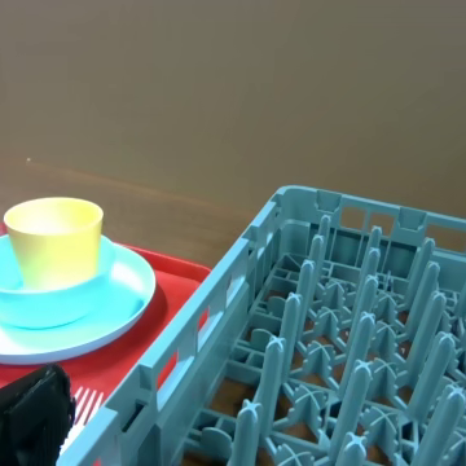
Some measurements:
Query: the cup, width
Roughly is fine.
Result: 7 centimetres
